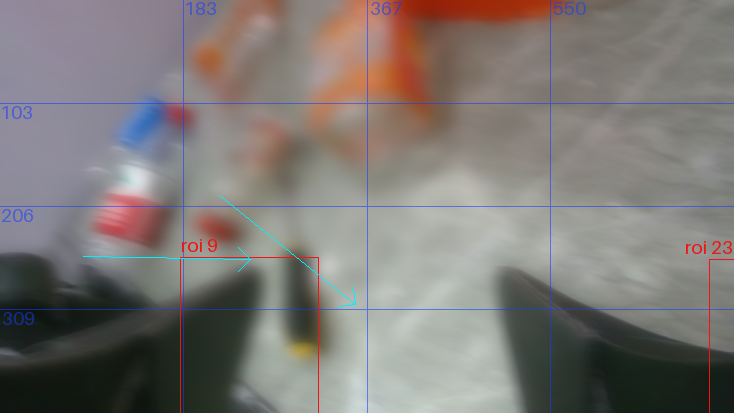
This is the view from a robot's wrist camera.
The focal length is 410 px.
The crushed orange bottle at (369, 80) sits 22.6 centimeters from the gripper's fingertips.
